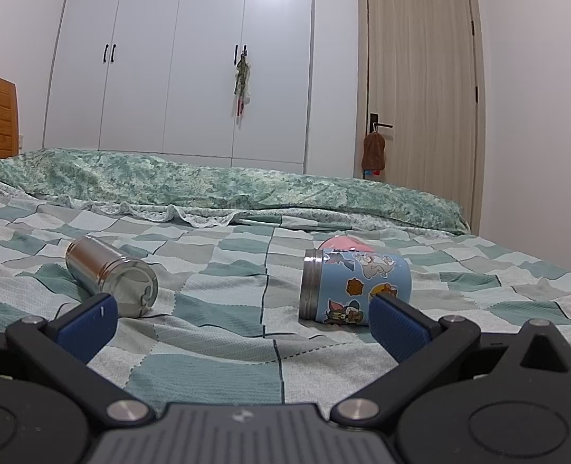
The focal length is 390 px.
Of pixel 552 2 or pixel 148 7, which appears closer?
pixel 552 2

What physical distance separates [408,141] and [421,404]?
8.067 ft

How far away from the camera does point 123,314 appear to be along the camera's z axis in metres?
0.352

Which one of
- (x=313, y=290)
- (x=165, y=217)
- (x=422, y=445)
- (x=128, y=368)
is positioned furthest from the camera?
(x=165, y=217)

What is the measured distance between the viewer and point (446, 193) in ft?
7.849

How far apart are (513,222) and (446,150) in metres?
0.633

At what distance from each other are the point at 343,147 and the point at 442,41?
3.394 ft

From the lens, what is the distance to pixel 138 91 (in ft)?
7.156

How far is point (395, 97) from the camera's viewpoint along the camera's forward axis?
7.530 ft

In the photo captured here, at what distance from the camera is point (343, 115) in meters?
2.285

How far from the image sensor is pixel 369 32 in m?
2.232

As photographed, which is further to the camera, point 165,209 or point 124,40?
point 124,40

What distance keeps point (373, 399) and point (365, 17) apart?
2.604m

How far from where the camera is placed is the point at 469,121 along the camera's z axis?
2.351m

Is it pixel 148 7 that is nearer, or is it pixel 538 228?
pixel 538 228

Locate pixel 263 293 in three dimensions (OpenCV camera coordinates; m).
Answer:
(-0.027, 0.077, 0.494)

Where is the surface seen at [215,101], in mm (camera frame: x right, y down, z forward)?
(-409, -768, 2221)

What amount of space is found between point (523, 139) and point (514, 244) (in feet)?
2.006

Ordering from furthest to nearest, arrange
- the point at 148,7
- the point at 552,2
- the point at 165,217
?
the point at 148,7 → the point at 552,2 → the point at 165,217

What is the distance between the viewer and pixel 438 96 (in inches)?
91.14

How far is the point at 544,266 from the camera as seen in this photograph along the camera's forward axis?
65.5cm

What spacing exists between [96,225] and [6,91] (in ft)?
4.881

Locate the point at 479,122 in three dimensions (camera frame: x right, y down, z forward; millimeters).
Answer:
(1319, -697, 2356)
